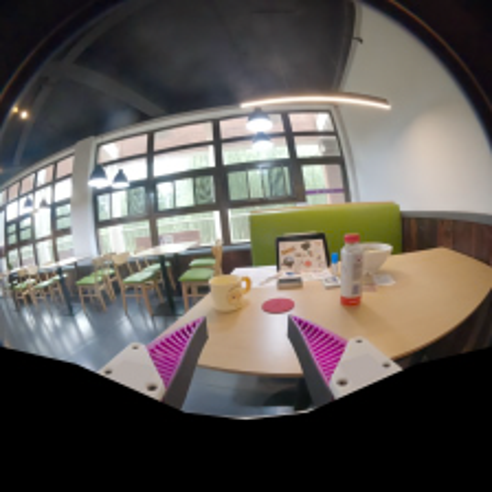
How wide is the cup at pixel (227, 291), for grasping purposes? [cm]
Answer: approximately 8.8 cm
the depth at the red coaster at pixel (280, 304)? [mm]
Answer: approximately 507 mm
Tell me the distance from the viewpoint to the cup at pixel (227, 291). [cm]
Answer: approximately 47.4 cm
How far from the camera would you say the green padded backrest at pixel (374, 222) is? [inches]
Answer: approximately 47.7 in
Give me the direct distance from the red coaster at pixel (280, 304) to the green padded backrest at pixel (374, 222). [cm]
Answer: approximately 116.9 cm
